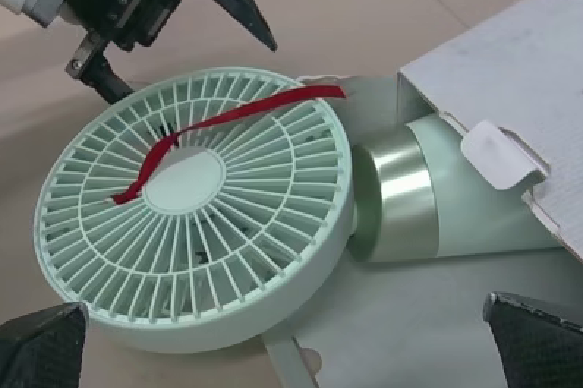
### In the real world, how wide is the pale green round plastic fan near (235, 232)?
139 mm

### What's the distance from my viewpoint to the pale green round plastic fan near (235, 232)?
231 mm

